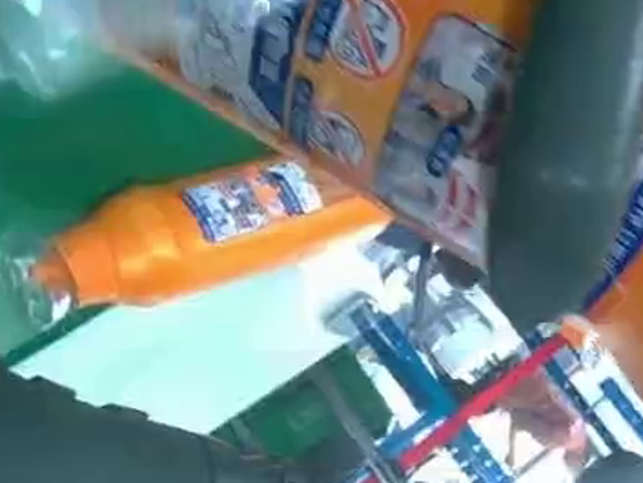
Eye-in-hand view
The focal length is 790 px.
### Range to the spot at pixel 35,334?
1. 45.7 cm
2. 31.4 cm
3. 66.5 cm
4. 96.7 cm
3. 66.5 cm

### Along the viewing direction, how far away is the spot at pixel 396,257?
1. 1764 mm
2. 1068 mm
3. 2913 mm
2. 1068 mm

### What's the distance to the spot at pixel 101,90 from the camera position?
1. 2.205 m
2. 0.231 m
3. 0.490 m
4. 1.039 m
3. 0.490 m

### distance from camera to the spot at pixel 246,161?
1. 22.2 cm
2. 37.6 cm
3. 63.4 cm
3. 63.4 cm

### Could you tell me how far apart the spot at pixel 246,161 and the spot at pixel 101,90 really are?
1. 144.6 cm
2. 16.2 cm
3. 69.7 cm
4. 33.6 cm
2. 16.2 cm

